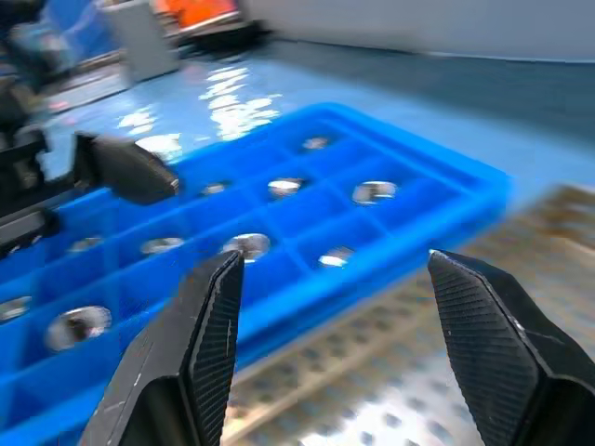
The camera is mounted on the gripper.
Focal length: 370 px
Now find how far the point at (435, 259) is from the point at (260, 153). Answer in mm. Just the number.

233

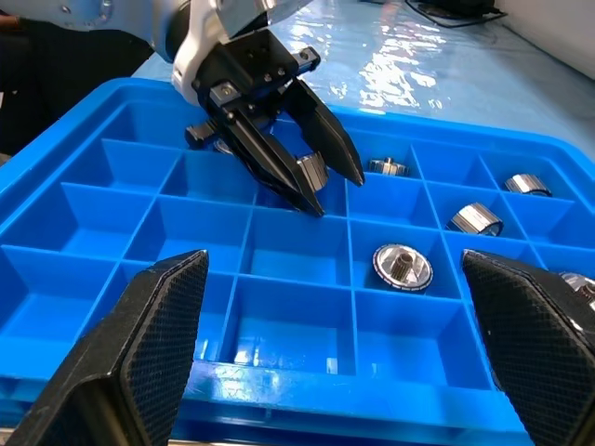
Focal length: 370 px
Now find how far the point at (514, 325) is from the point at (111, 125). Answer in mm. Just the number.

249

